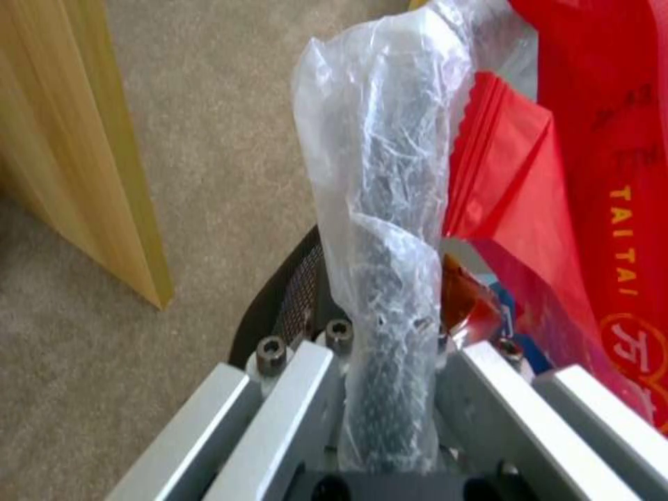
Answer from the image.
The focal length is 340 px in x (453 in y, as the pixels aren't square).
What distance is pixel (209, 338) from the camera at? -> About 0.452 m
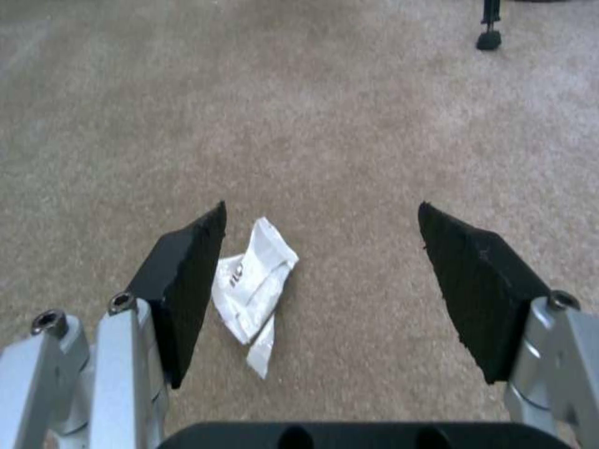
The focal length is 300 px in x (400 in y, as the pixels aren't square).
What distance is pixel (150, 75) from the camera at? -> About 0.483 m
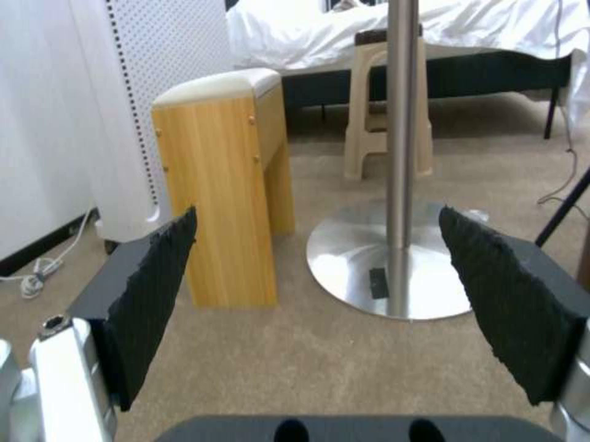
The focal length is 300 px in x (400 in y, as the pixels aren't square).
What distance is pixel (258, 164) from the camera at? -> About 0.643 m
